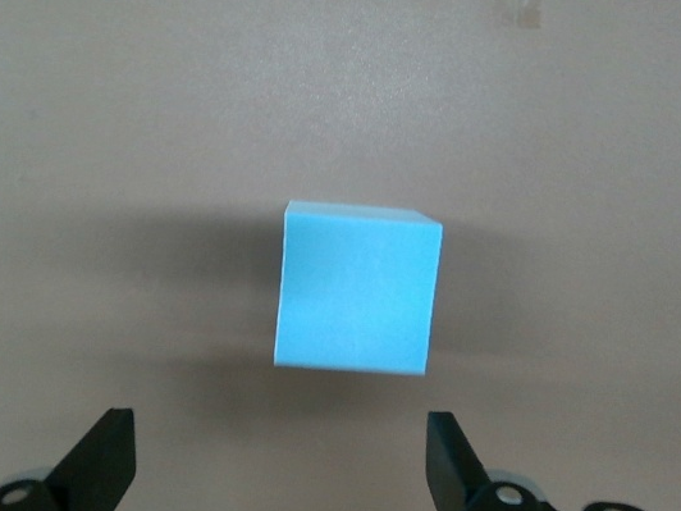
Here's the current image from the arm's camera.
For the tool tip to get to the blue block, move it 3 centimetres right, 5 centimetres up and 3 centimetres forward.
